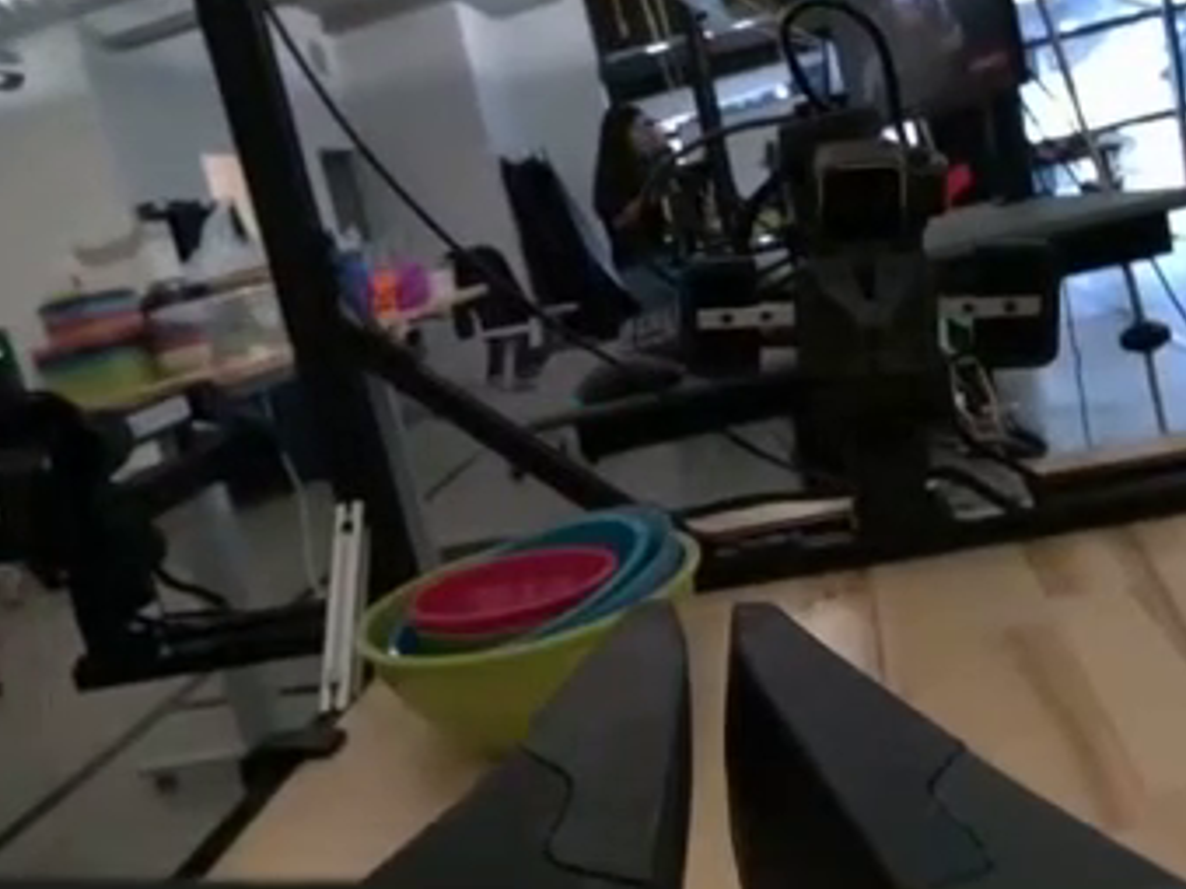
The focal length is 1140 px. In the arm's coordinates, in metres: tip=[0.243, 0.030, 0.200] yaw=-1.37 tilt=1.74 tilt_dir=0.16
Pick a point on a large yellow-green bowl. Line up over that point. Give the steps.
Large yellow-green bowl: at (481, 691)
Going straight down, the gripper lands: below the image
Gap right in the image ≈ -0.103 m
Gap up in the image ≈ 0.409 m
Image right, in the arm's axes = (cos(yaw), sin(yaw)) = (cos(-1.37), sin(-1.37)) = (0.199, -0.980)
Image up, in the arm's axes = (-sin(yaw), cos(yaw)) = (0.980, 0.199)
Move = gap right * image right + gap up * image up = -0.103 * (0.199, -0.980) + 0.409 * (0.980, 0.199) = (0.380, 0.182) m
Goal = tip + move = (0.243, 0.030) + (0.380, 0.182) = (0.623, 0.212) m
Length of the move = sqrt(0.380^2 + 0.182^2) = 0.421 m
Lined up before moving (within 0.02 m)? 0.421 >= 0.02, so no
